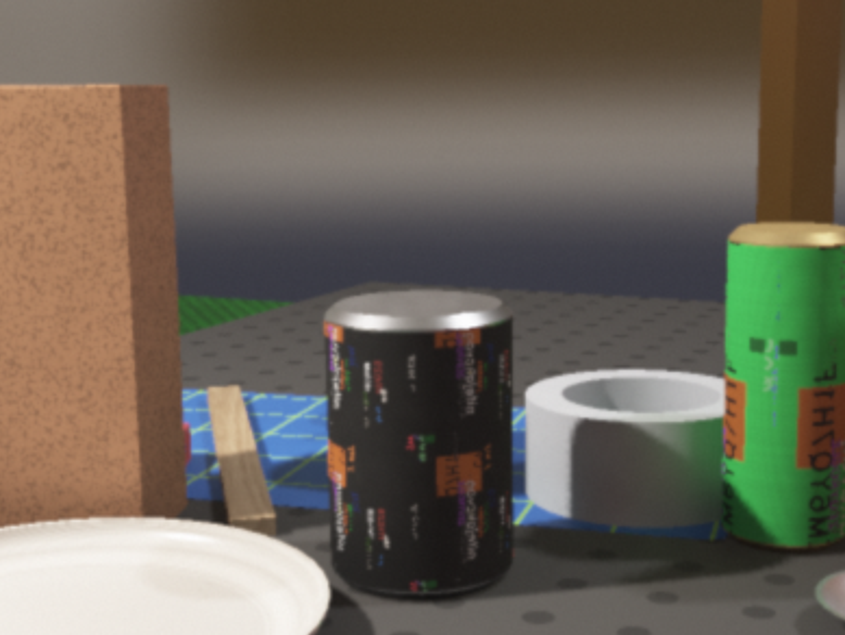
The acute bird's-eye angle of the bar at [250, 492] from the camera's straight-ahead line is 11°.
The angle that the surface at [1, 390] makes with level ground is 90°.
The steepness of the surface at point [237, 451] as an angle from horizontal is 0°.
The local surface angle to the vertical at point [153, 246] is 0°.
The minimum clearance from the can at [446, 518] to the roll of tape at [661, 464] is 5cm.
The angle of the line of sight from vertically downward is 80°.
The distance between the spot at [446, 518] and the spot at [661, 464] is 13cm.
